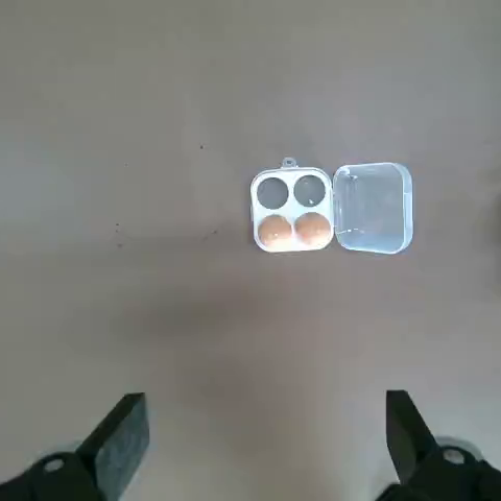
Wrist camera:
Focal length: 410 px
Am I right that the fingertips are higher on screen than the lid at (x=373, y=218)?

No

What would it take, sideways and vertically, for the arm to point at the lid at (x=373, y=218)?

Right 0.106 m, up 0.056 m

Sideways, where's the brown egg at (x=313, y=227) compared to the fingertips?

Right 0.033 m

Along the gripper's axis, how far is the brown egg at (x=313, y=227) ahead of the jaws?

Around 0.351 m

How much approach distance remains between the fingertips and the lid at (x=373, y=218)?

Around 0.352 m

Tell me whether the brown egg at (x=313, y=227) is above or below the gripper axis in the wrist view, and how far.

Up 0.045 m

